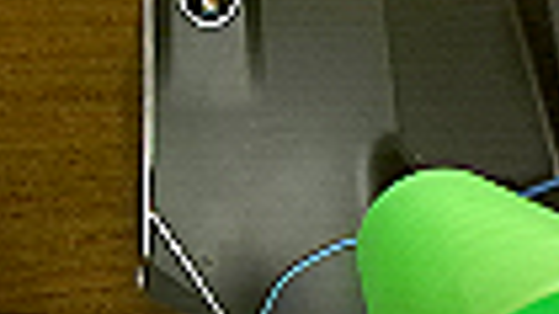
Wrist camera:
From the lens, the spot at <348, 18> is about 46.8 cm away.
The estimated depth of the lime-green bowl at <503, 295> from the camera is 10.2 cm.
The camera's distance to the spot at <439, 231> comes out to 13.6 cm.
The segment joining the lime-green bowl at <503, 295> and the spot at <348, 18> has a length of 40.2 cm.
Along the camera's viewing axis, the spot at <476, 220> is 13.3 cm out.
